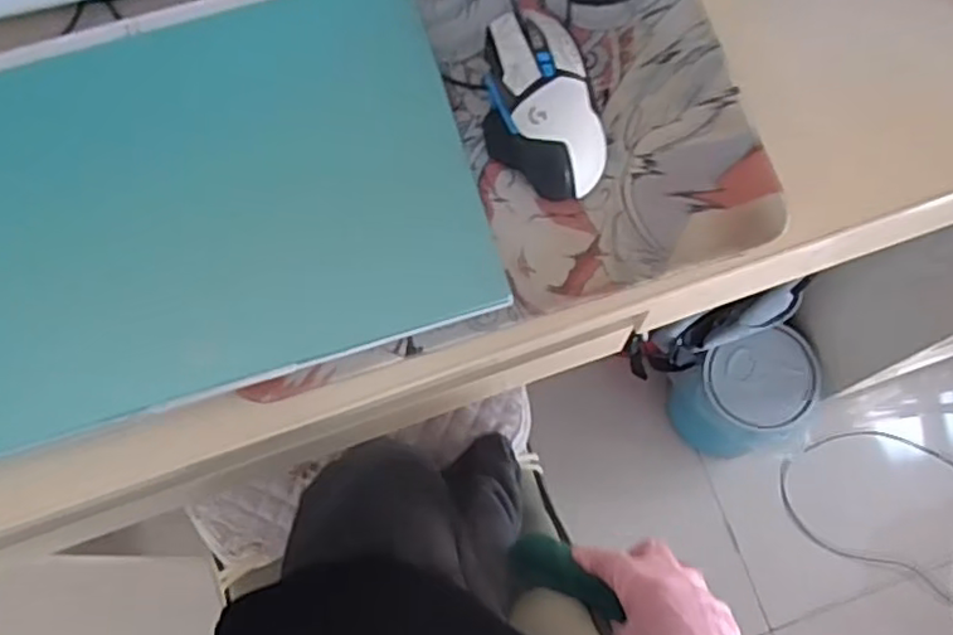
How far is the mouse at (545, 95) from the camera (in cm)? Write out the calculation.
Opposite edges: (508, 11), (566, 200)
Physical size ≈ 12.4 cm
Size in pixels = √((566 − 508)² + (200 − 11)²) = 198 px
Focal length ≈ 780 px
Distance = focal length × physical size / size in pixels = 780 × 12.4 / 198 = 48.8 cm
